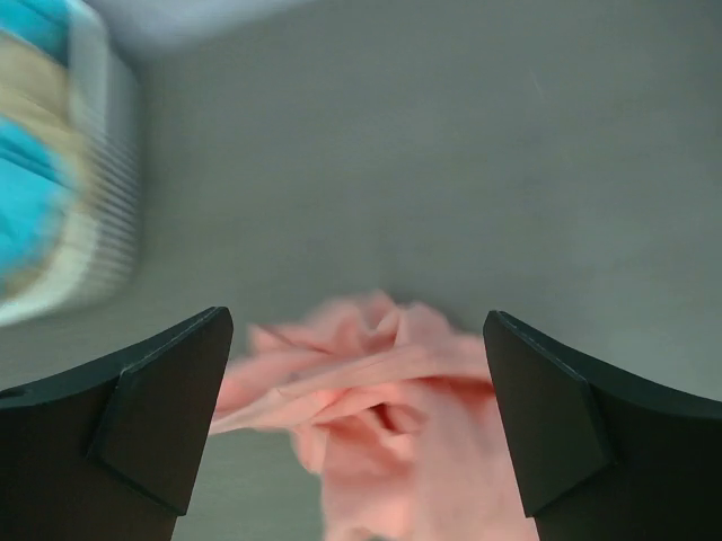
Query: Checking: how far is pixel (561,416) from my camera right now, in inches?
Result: It's 3.7 in away.
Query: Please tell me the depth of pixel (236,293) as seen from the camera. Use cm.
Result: Pixel (236,293) sits about 41.9 cm away.
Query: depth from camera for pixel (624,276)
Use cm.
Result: 34.5 cm from the camera.
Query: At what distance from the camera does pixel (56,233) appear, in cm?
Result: Close to 37.8 cm.
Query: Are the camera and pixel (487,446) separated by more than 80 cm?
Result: no
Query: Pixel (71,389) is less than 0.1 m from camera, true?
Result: yes
